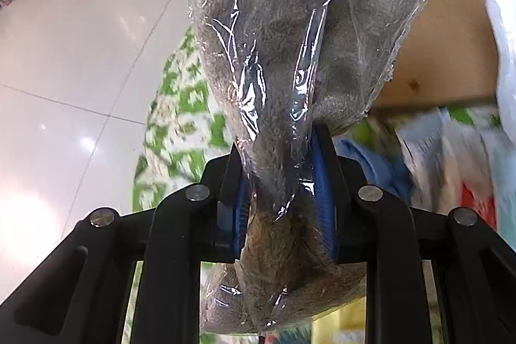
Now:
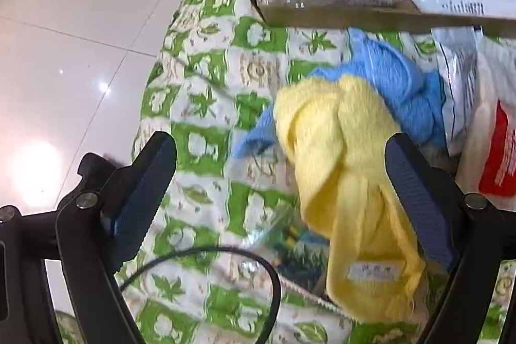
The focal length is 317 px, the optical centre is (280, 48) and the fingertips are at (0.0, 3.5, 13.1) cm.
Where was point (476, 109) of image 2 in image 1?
[442, 191]
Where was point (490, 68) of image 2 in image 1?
[455, 152]
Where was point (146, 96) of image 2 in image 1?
[132, 194]
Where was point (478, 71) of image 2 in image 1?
[443, 156]
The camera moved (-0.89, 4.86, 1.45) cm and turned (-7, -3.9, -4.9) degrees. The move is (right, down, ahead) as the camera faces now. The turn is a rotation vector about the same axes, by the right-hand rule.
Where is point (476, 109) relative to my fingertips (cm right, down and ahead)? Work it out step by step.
Match in image 1: (442, 191)
Lens distortion: too large to triangulate
Estimated depth: about 17.3 cm
Right of the camera: about 12.6 cm
Down from the camera: about 3.9 cm
Offset = (right, down, depth) - fingertips = (12.6, 3.9, 17.3) - (0.0, 3.5, 13.1) = (12.6, 0.4, 4.2) cm
Would the fingertips close on that exact spot? no
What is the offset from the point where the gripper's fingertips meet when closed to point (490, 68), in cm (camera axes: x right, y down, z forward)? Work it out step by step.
Match in image 1: (455, 152)
Lens distortion: too large to triangulate
Estimated depth: about 18.0 cm
Right of the camera: about 14.2 cm
Down from the camera: about 1.3 cm
Offset = (right, down, depth) - fingertips = (14.2, 1.3, 18.0) - (0.0, 3.5, 13.1) = (14.2, -2.2, 4.9) cm
Would the fingertips close on that exact spot? no
